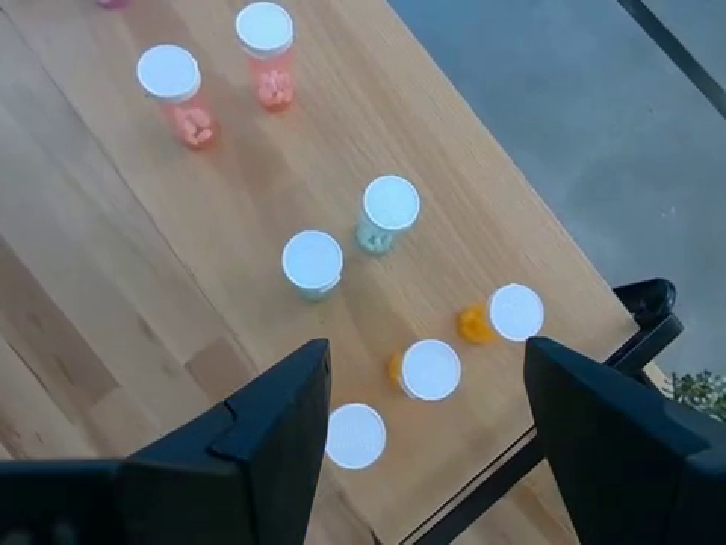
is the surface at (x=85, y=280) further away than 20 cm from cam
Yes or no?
Yes.

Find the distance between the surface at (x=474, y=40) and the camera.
Maybe 145.2 cm.

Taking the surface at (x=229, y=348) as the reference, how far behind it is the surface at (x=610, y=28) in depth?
It's 112.3 cm deeper.

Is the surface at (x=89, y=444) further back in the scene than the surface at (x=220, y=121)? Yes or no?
Yes.

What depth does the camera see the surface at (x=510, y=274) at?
28.8 cm or so.

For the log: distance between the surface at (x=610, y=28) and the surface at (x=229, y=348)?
About 167.2 cm apart.

